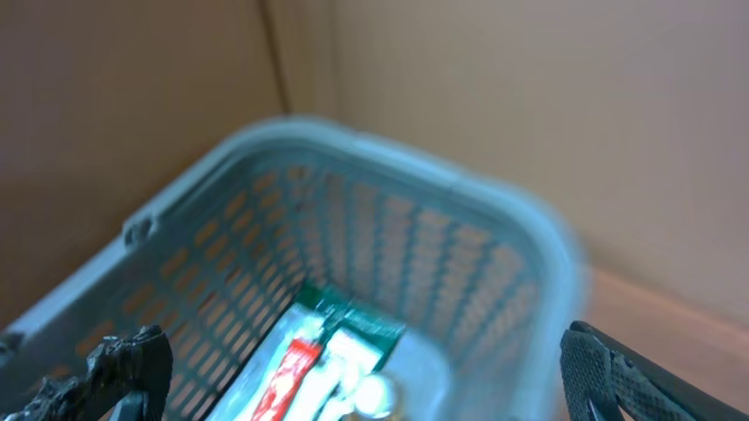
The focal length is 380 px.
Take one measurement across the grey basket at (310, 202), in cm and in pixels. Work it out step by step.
Actual size ≈ 32.9 cm
Edge pixels: (81, 268), (579, 268)
Size in pixels = 579 - 81 = 498 px
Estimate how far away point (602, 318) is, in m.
0.514
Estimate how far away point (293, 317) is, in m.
0.476
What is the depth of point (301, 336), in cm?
45.9
